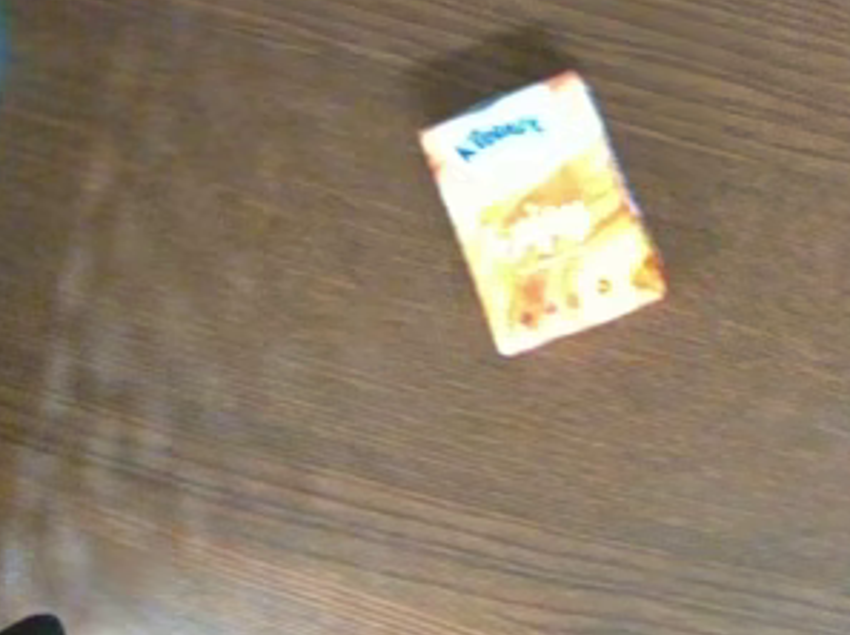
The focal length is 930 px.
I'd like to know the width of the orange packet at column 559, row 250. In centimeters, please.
5.3 centimeters

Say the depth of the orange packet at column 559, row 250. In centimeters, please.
28.1 centimeters

